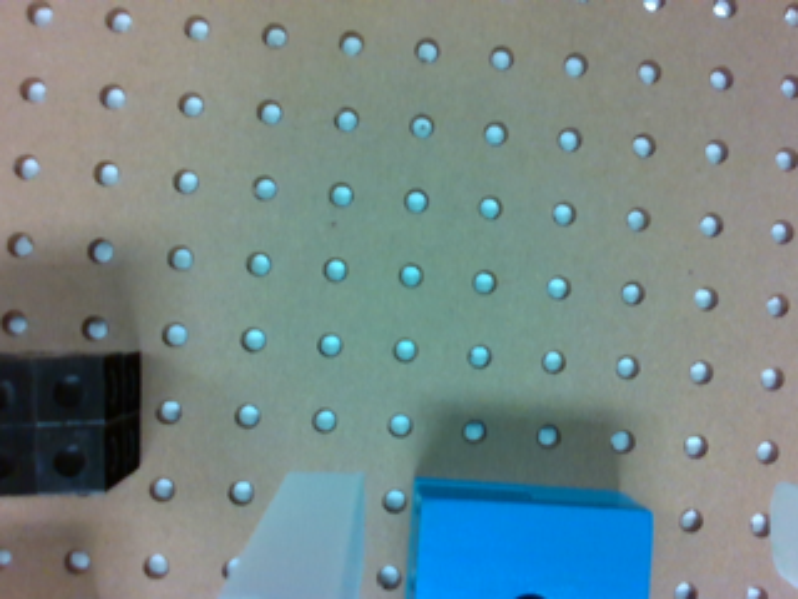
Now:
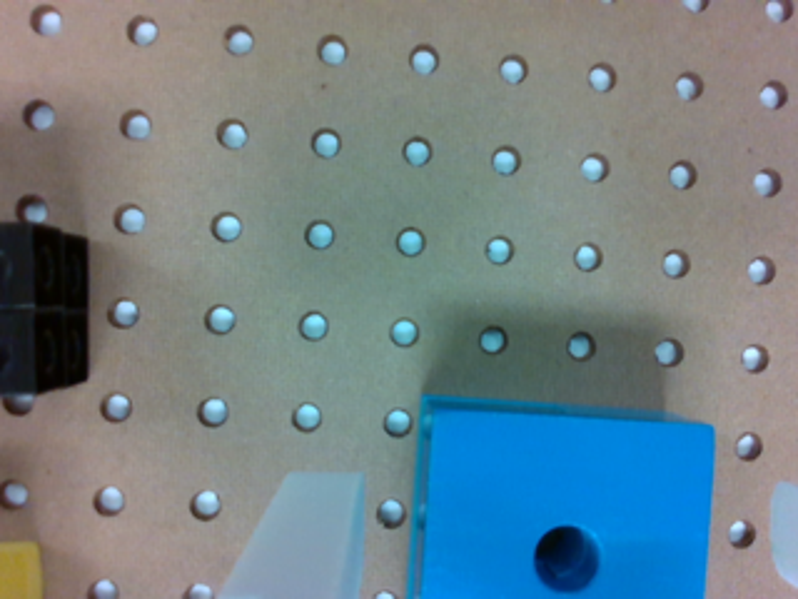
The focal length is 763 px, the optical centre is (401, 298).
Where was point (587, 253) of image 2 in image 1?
[553, 357]
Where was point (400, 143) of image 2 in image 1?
[396, 269]
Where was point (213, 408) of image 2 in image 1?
[241, 489]
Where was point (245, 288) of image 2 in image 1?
[268, 390]
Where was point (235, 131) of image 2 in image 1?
[261, 260]
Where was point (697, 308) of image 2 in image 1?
[645, 404]
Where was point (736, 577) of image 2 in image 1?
out of view
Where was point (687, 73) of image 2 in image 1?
[636, 208]
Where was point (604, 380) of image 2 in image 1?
[568, 465]
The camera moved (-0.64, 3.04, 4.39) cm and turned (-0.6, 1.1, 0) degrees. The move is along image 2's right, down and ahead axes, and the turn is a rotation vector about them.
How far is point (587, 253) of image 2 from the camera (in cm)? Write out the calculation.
Same point in image 1: (553, 357)
Lens distortion: small
Without the rotation = (553, 357) rotated by (0.6, -1.1, 0) degrees = (538, 349)
Parallax in y = 349 - 253 = 96 px
Pixels from centre = 349 - 298 = 51 px
Depth = (focal length × move down - pixels from centre × move ahead) / parallax = (763 × 3.04 - 51 × 4.39) / 96 = (2319.52 - 223.89) / 96 = 2095.63 / 96 = 21.8 cm
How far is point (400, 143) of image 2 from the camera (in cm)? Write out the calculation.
Same point in image 1: (396, 269)
Lens distortion: small
Without the rotation = (396, 269) rotated by (0.6, -1.1, 0) degrees = (381, 261)
Parallax in y = 261 - 143 = 118 px
Pixels from centre = 261 - 298 = -37 px
Depth = (focal length × move down - pixels from centre × move ahead) / parallax = (763 × 3.04 - (-37) × 4.39) / 118 = (2319.52 - (-162.43)) / 118 = 2481.95 / 118 = 21.0 cm
